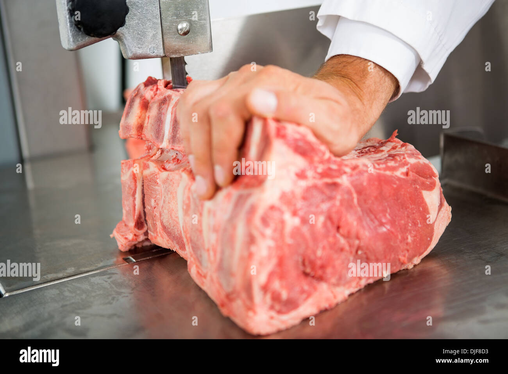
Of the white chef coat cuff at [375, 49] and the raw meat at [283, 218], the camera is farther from the white chef coat cuff.
